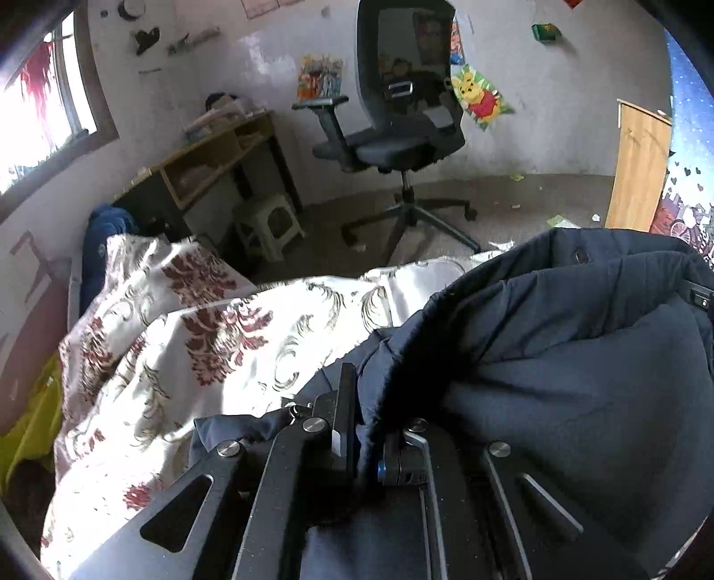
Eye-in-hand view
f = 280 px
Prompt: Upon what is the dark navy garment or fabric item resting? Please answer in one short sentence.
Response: It is resting on the white fabric with the dark red and grey floral pattern.

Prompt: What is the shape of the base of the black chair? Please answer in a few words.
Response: Star-shaped, with radiating legs

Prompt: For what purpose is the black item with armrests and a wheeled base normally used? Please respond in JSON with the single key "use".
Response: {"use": "sitting"}

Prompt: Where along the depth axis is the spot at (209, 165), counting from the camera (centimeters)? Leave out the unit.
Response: 76.8

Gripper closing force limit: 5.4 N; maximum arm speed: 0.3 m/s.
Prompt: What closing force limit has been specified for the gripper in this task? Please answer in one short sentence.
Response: The specified closing force limit for the gripper is 5.4 N.

